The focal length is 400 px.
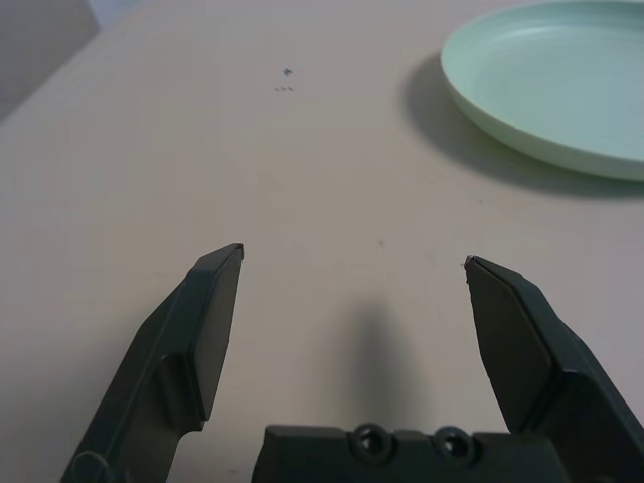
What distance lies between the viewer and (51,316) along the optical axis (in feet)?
0.647

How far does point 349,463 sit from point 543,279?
0.152m

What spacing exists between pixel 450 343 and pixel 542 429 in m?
0.078

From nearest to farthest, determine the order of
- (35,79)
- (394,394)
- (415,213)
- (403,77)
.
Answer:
(394,394), (415,213), (403,77), (35,79)

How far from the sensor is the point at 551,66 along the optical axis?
268 mm

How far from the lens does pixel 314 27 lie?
389mm

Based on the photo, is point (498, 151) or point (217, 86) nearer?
point (498, 151)

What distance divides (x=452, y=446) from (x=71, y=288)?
0.696 feet

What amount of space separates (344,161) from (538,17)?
189mm

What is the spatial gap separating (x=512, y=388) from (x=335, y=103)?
246 millimetres

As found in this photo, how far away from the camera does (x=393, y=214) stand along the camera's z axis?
215 mm

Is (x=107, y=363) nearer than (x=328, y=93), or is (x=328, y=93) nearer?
(x=107, y=363)

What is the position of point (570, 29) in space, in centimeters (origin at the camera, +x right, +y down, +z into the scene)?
(18.1, -15.5, 28.6)

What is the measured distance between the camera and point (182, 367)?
0.262ft

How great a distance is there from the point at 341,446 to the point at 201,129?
0.915 ft

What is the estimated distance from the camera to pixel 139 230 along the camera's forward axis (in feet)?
0.753

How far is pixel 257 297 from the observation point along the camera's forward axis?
0.638ft

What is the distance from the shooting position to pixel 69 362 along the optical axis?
0.577 feet

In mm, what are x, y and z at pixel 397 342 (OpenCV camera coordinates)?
(32, 42, 167)

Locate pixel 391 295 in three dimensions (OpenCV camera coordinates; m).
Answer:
(0.032, 0.024, 0.182)

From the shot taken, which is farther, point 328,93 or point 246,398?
point 328,93

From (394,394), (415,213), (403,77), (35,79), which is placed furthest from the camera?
(35,79)

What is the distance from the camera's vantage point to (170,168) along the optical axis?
0.266m
